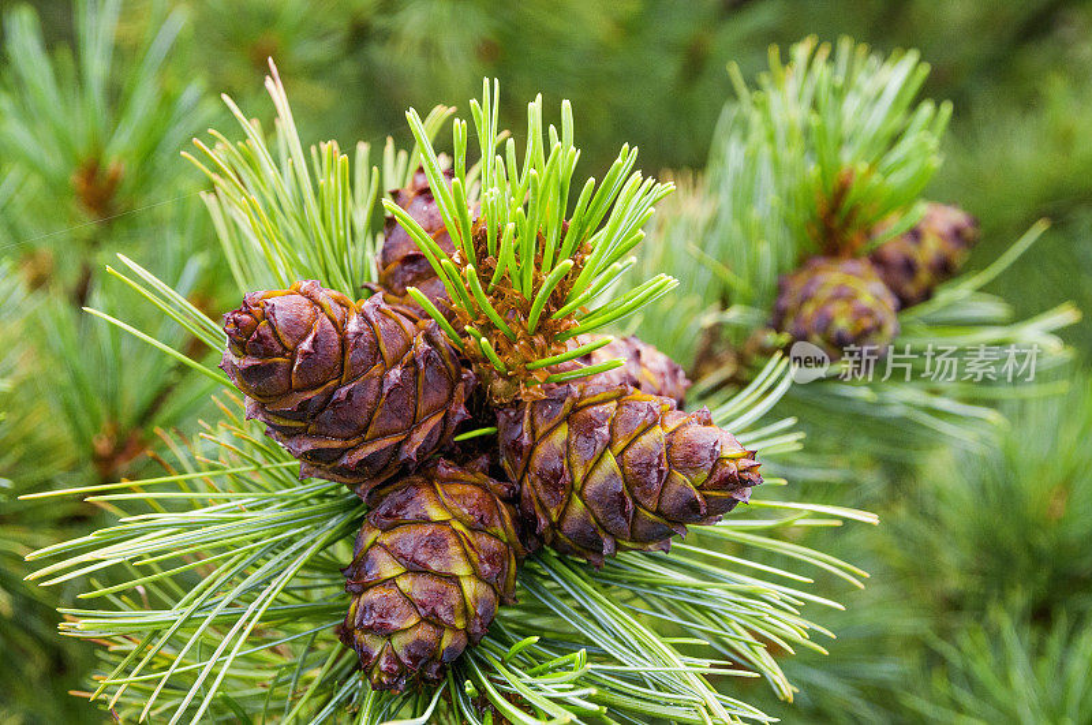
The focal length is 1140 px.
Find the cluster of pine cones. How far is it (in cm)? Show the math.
Position in the image: (479, 485)
Edges: (225, 366), (709, 522)
Size in the image = sqrt((709 - 225)^2 + (522 - 366)^2) = 509 px
Actual size ≈ 11.5 cm
Depth = focal length * actual size / size in the image = 1140 * 11.5 / 509 = 25.8 cm
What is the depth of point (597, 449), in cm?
25.9
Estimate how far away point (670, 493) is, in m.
0.254
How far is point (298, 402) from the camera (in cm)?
24.3
